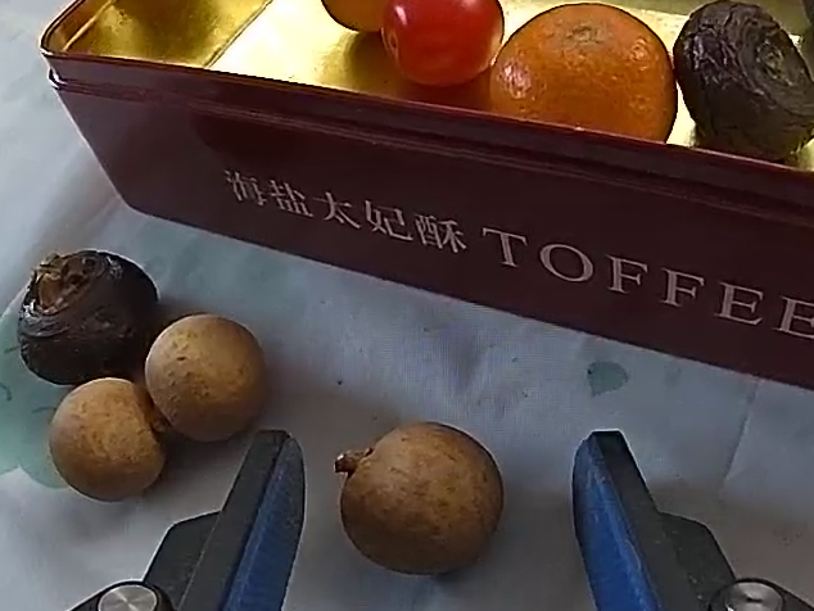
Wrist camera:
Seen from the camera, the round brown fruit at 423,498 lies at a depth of 11.3 centimetres.
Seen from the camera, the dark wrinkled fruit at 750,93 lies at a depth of 14.9 centimetres.
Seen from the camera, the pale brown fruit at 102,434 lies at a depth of 13.1 centimetres.
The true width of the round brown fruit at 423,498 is 2.5 centimetres.
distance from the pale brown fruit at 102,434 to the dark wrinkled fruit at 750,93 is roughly 14.1 centimetres
